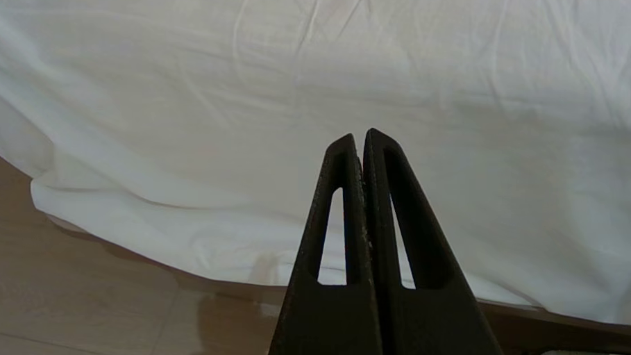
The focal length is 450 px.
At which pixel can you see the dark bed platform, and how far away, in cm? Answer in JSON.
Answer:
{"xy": [570, 322], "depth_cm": 43.5}

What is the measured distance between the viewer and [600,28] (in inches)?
12.27

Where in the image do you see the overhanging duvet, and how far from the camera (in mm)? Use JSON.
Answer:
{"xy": [362, 37], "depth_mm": 325}

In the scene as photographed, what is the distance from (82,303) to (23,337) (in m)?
0.097

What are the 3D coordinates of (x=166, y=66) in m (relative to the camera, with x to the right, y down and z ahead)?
(-0.117, -0.088, 0.359)

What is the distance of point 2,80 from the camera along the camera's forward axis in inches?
15.84

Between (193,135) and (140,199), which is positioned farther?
(140,199)

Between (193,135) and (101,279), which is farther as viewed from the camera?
(101,279)

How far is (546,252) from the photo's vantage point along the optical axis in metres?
0.392

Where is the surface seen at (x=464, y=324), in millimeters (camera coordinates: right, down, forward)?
(25, 24, 75)

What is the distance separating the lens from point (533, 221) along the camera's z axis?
0.377m

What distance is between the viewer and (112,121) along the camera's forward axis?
0.414m

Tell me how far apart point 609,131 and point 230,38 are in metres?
0.279

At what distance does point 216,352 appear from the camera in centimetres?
72.4

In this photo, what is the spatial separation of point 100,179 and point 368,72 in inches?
11.93

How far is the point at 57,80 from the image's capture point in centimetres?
39.2

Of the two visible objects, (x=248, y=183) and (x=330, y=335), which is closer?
(x=330, y=335)

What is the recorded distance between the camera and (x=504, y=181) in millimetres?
359

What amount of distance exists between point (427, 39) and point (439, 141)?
0.251ft
